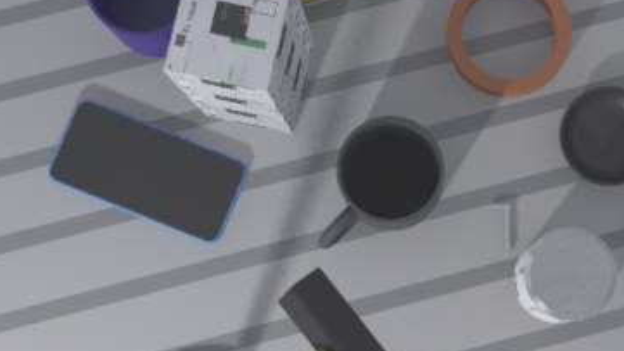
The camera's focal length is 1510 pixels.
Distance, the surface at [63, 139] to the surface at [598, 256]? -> 43.4 centimetres
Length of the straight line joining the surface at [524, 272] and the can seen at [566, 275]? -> 2.9 centimetres
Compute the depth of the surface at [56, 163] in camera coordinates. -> 121.0 centimetres
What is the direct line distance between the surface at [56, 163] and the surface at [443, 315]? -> 32.6 centimetres
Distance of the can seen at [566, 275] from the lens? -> 106.1 centimetres
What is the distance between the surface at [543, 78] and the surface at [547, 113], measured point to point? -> 3.4 centimetres
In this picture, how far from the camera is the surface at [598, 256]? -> 106.1 centimetres
